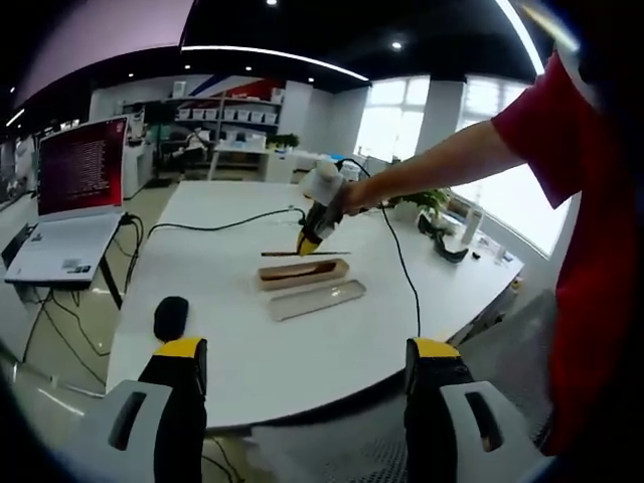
the surface at (296,133) vs the surface at (168,184) nearer: the surface at (168,184)
camera-to-surface at (284,150) distance: 10.6 feet
depth at the surface at (219,247): 1.8 feet
the surface at (416,146) → the surface at (284,150) length: 6.9 feet
